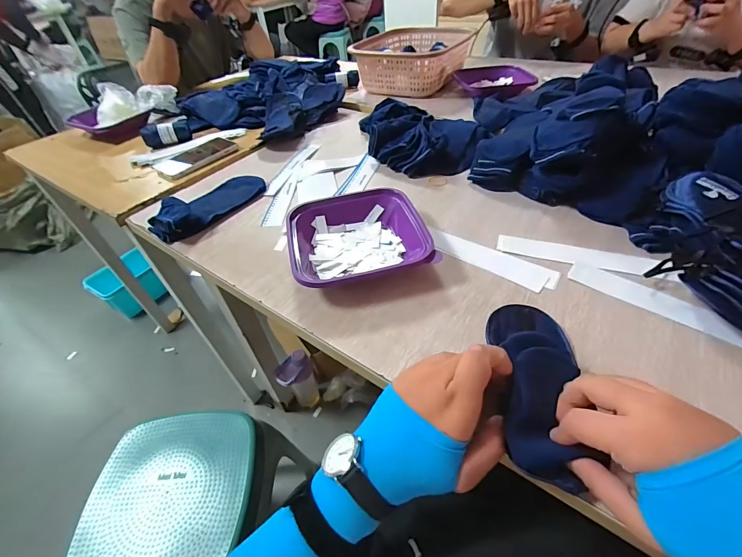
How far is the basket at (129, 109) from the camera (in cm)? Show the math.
Edges: (67, 124), (177, 92)
True size across the view ≈ 30.2 cm
Apparent size = √((177 - 67)² + (124 - 92)²) = 115 px
Focal length ≈ 340 px
Depth = focal length × true size / apparent size = 340 × 30.2 / 115 = 89.3 cm
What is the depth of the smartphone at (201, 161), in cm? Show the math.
Edges: (159, 175), (234, 142)
True size across the view ≈ 17.6 cm
Apparent size = √((234 - 159)² + (175 - 142)²) = 82 px
Depth = focal length × true size / apparent size = 340 × 17.6 / 82 = 73.0 cm
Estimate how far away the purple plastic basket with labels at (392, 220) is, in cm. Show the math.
Edges: (288, 259), (429, 230)
True size across the view ≈ 20.3 cm
Apparent size = √((429 - 288)² + (259 - 230)²) = 144 px
Depth = focal length × true size / apparent size = 340 × 20.3 / 144 = 47.9 cm
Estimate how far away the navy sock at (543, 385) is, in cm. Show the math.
Edges: (510, 304), (576, 496)
True size across the view ≈ 18.3 cm
Apparent size = √((576 - 510)² + (496 - 304)²) = 203 px
Depth = focal length × true size / apparent size = 340 × 18.3 / 203 = 30.7 cm
